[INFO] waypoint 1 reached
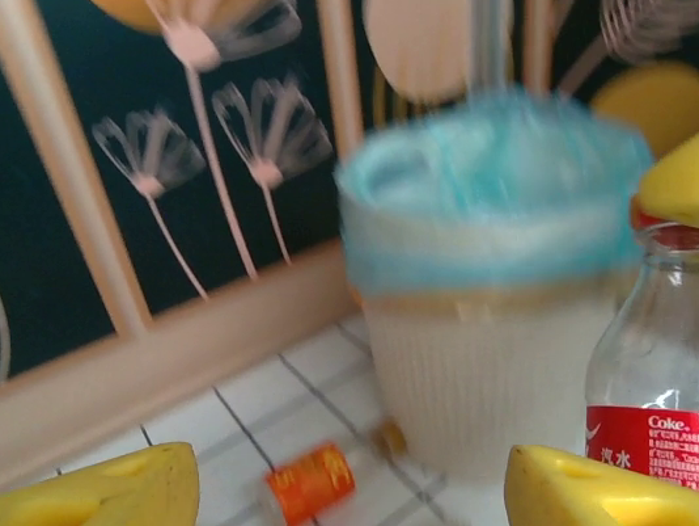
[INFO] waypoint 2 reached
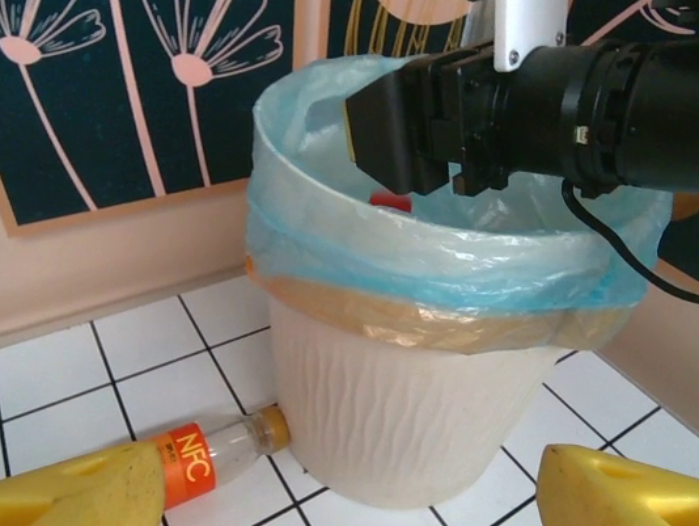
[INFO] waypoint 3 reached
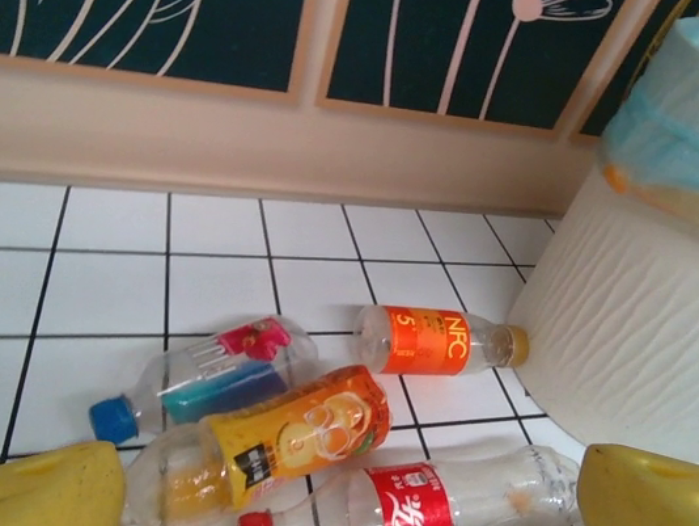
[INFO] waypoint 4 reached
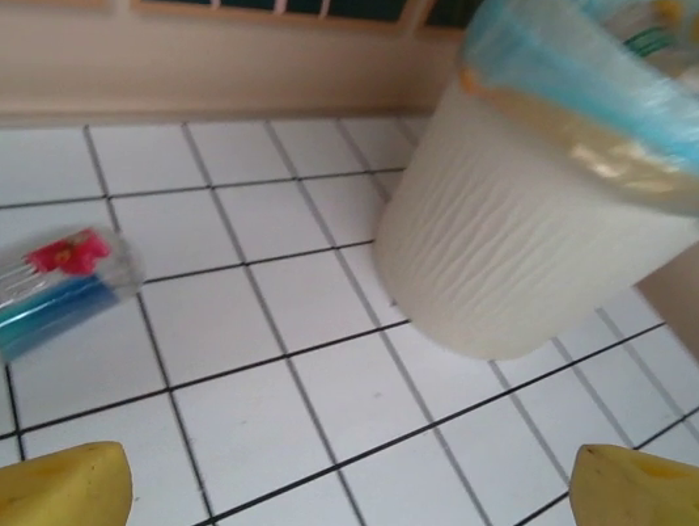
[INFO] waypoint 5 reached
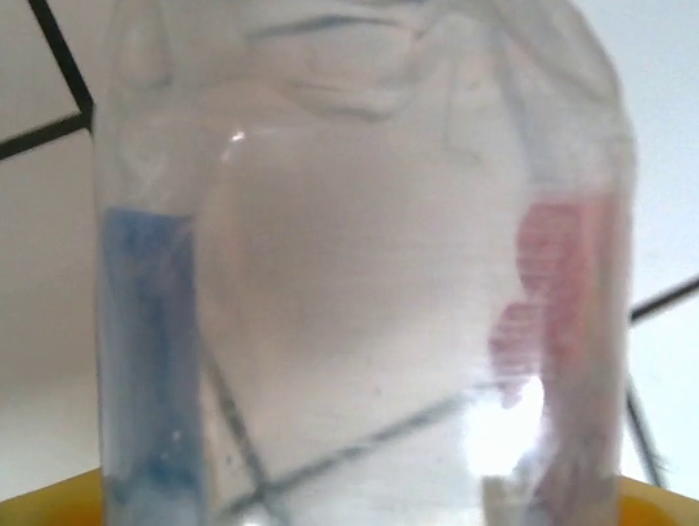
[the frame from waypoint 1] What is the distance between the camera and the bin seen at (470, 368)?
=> 41.7 cm
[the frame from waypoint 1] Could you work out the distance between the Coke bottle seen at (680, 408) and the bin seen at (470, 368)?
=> 26.4 cm
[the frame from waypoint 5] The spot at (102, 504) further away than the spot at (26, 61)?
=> nope
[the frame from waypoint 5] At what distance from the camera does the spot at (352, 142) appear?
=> 12.9 cm
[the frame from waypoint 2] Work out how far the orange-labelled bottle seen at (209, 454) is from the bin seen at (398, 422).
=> 16.4 cm
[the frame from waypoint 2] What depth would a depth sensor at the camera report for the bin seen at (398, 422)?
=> 33.7 cm
